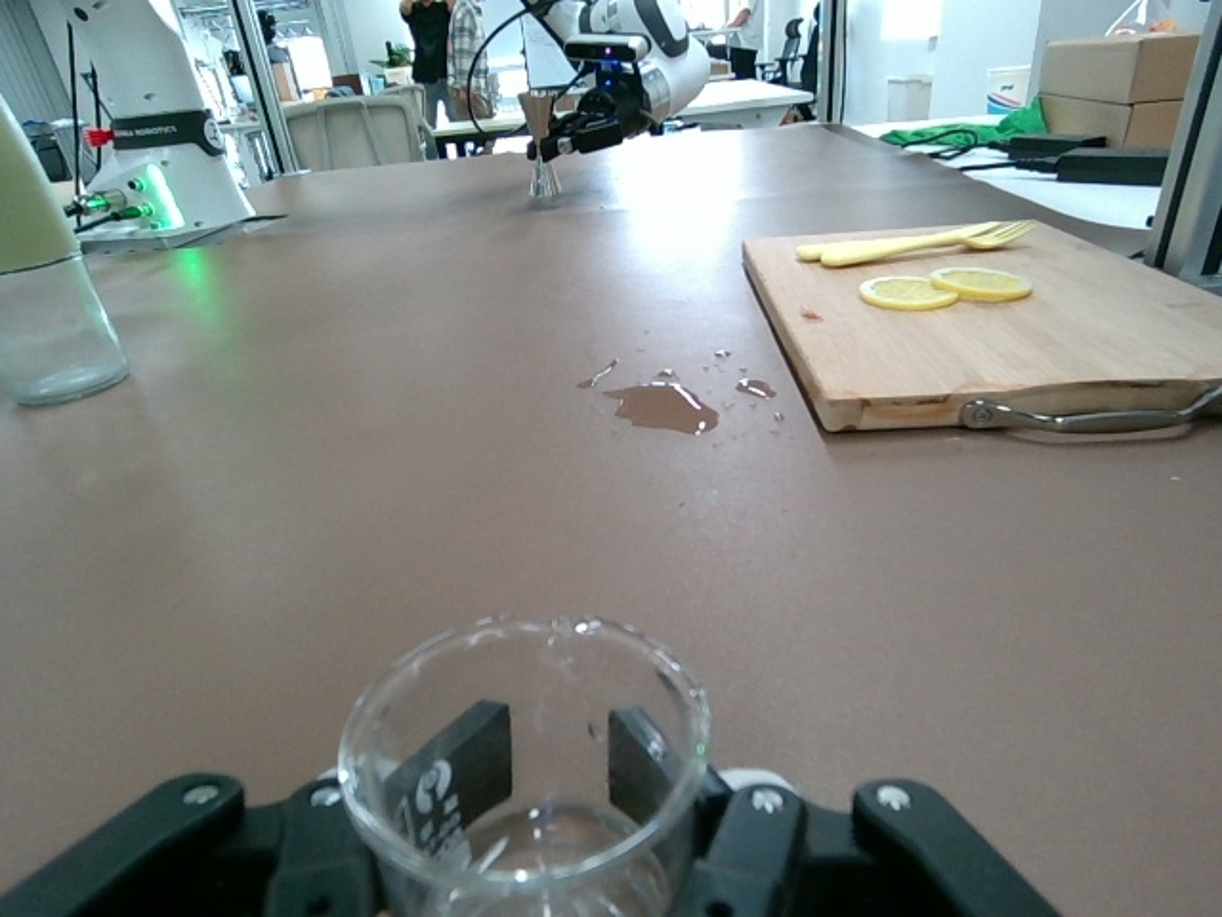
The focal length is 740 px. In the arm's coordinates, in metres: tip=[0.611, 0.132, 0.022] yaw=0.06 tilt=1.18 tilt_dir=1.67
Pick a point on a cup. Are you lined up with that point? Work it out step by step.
Cup: pixel (524, 759)
Spot straight below the gripper: (567, 731)
Offset right in the image ≈ -0.009 m
Offset up in the image ≈ -0.007 m
Image right, in the arm's axes = (cos(yaw), sin(yaw)) = (cos(0.06), sin(0.06)) = (0.998, 0.060)
Image up, in the arm's axes = (-sin(yaw), cos(yaw)) = (-0.060, 0.998)
Move = offset right × image right + offset up × image up = -0.009 × (0.998, 0.060) + (-0.007) × (-0.060, 0.998) = (-0.009, -0.008) m
Goal = tip + move = (0.611, 0.132) + (-0.009, -0.008) = (0.602, 0.124) m
Distance to move = √((-0.009)² + (-0.008)²) = 0.012 m
Lined up (within 0.02 m)? 0.012 < 0.02, so yes
